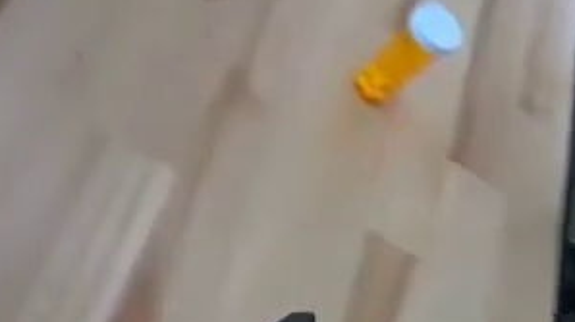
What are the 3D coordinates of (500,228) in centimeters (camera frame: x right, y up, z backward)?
(12.5, -3.9, -35.1)

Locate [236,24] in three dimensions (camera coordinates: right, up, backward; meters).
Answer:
(-0.023, 0.066, -0.324)

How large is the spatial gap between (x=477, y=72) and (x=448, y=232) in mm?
120

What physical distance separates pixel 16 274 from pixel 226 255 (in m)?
0.079

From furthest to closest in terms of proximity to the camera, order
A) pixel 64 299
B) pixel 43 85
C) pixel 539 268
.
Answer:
pixel 539 268, pixel 43 85, pixel 64 299

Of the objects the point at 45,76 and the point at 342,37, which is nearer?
the point at 45,76

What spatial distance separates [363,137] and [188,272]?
0.122m

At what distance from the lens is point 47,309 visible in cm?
23.4

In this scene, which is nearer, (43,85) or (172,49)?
(43,85)

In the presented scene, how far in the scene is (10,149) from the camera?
0.253 meters

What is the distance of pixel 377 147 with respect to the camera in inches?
13.12

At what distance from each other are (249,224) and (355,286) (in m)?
0.058

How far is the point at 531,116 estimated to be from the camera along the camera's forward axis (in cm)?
40.5

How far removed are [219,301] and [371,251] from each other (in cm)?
8.3

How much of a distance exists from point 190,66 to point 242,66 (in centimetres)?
2.6

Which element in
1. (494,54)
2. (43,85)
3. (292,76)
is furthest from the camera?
(494,54)

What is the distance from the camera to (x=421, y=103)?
36.2 cm

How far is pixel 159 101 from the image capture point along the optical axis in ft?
0.944

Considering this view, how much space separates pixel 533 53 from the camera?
17.10 inches

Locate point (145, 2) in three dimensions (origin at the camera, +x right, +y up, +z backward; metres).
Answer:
(-0.062, 0.070, -0.306)

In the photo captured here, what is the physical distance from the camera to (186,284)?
0.851 ft

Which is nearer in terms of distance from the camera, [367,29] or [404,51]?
[404,51]

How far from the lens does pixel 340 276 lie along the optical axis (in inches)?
11.47
